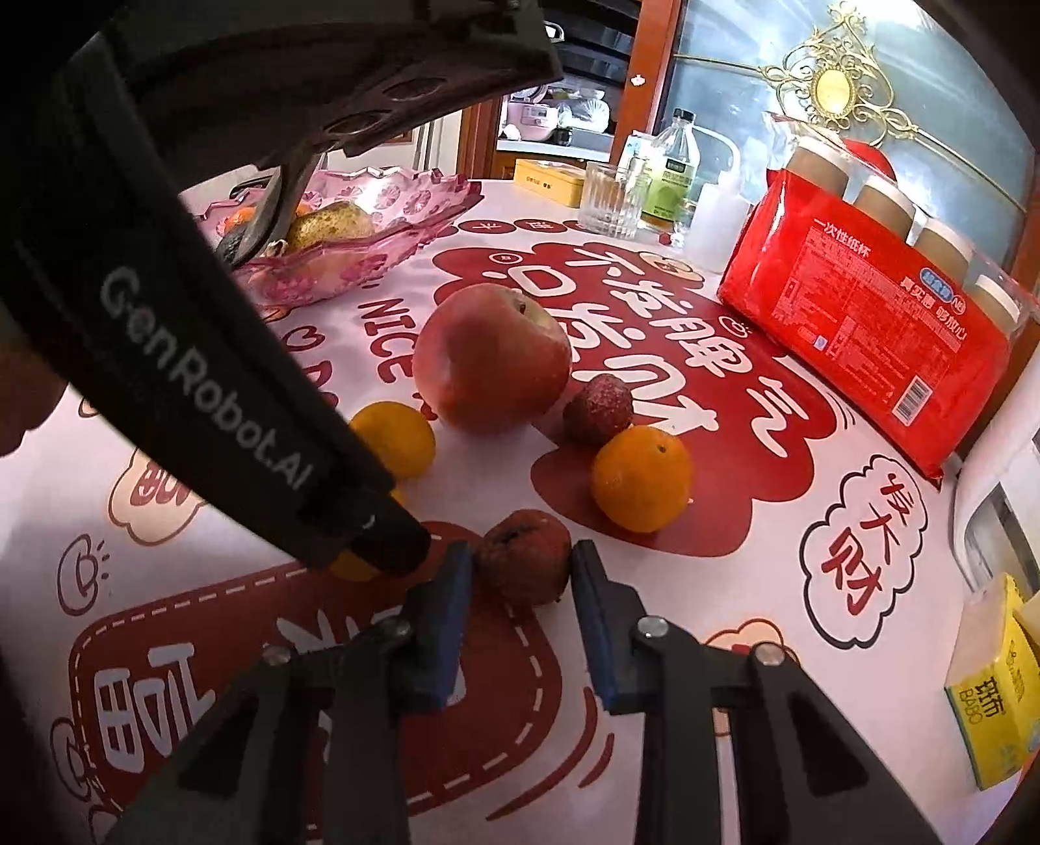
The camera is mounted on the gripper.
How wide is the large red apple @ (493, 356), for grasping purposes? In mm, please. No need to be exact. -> 62mm
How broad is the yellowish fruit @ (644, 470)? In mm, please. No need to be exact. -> 39mm
